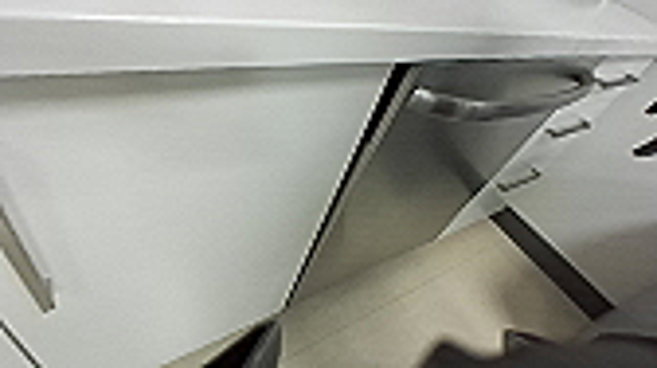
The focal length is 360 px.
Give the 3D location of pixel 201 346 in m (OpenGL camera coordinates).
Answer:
(-0.304, -0.389, -0.851)

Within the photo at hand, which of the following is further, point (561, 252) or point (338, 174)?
point (561, 252)

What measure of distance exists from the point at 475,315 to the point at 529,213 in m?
0.523

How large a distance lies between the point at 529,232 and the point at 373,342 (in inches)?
34.46

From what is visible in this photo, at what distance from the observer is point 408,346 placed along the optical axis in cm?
109.7

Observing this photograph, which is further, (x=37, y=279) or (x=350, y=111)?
(x=350, y=111)

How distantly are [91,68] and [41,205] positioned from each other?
0.581 feet

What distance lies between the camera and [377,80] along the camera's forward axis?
45.0 cm

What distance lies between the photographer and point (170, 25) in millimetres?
250

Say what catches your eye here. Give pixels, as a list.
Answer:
- white cabinet door (177, 217)
- steel panel (412, 197)

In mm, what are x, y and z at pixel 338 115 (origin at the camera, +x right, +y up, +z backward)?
(13, 90, -466)

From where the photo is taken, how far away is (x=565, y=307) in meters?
1.386

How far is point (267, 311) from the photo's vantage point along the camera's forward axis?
913 mm

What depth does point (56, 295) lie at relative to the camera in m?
0.439

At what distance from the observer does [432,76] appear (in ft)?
1.515

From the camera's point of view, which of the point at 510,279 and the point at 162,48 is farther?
the point at 510,279

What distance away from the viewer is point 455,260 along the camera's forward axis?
1.395 metres

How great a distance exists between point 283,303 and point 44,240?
0.640 meters
